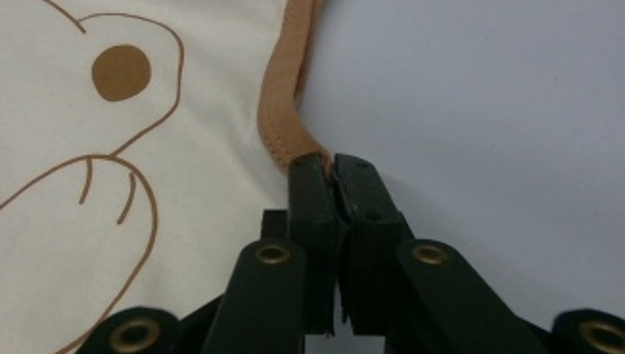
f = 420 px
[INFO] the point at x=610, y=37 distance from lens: 14 centimeters.
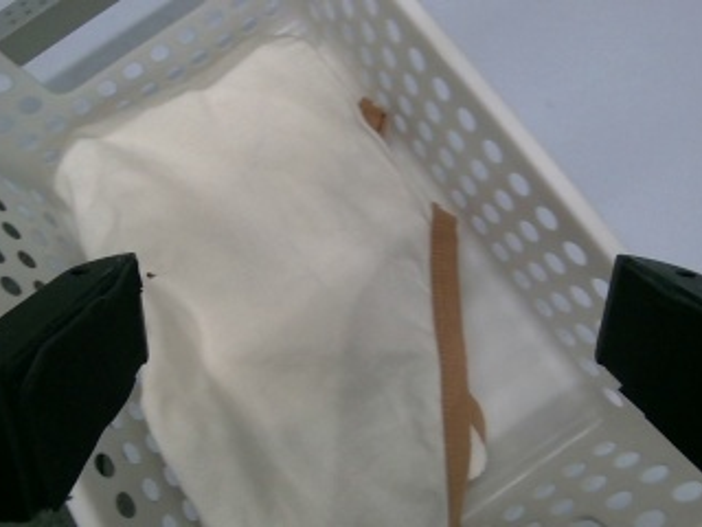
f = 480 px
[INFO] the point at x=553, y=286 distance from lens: 18 centimeters.
